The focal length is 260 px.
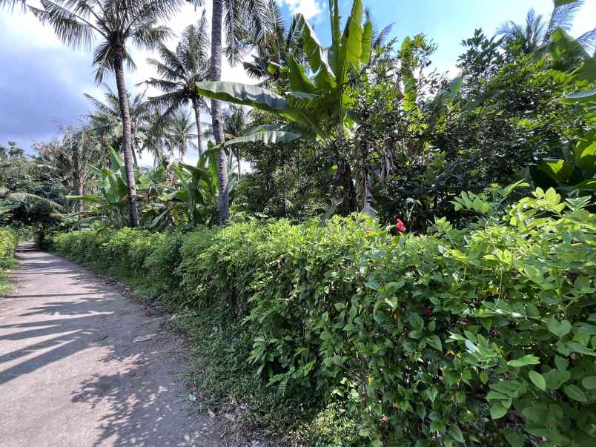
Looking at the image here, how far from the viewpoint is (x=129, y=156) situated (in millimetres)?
10516

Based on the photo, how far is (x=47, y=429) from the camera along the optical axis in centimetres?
227

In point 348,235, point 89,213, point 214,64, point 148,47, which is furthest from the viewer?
point 89,213

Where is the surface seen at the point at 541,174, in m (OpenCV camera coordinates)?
(2.87, -0.58, 3.03)

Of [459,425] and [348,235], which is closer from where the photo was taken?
[459,425]

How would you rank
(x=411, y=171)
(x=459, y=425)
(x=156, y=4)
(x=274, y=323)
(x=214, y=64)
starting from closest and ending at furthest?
(x=459, y=425), (x=274, y=323), (x=411, y=171), (x=214, y=64), (x=156, y=4)

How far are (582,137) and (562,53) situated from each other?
7.87 ft

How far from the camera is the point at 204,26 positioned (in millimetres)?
13953

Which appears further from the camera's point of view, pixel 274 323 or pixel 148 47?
pixel 148 47

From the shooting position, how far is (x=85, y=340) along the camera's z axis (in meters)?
4.00

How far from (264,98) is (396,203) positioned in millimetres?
3183

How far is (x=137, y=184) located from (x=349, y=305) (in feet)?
44.4

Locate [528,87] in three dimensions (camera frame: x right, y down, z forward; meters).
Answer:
(2.78, -1.65, 3.11)

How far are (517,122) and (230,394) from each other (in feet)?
14.5

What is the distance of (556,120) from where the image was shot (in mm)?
3078

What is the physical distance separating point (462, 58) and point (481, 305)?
4095 mm

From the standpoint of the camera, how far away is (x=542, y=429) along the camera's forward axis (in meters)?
0.87

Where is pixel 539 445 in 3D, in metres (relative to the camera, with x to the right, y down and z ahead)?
(0.90, 0.83, 0.96)

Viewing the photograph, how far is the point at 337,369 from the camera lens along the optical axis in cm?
178

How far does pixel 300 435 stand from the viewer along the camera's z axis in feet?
6.63

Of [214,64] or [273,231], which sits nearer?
[273,231]

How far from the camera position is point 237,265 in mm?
3076

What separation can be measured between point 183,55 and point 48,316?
55.9ft
